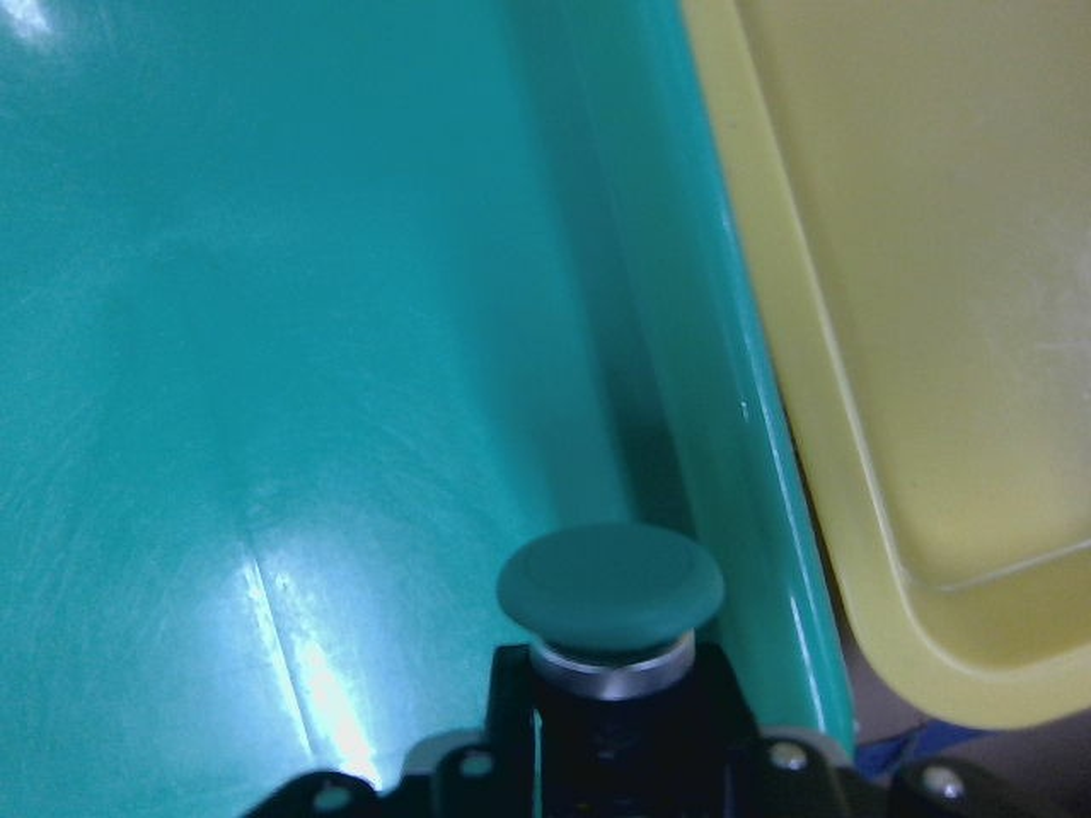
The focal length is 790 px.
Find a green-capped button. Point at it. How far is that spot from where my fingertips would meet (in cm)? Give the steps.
Where the fingertips would meet: at (607, 694), depth: about 16.0 cm
Green-capped button: at (611, 590), depth: about 13.6 cm
Forward = object depth - fingertip depth = 13.6 - 16.0 = -2.4 cm
Right of the fingertips: about -0.1 cm
Down from the fingertips: about -2.7 cm
Distance = sqrt(forward^2 + right^2 + down^2) = sqrt((-2.4)^2 + (-0.1)^2 + (-2.7)^2) = 3.6 cm
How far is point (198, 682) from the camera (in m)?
0.199
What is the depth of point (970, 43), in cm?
19.8
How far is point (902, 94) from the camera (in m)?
0.198
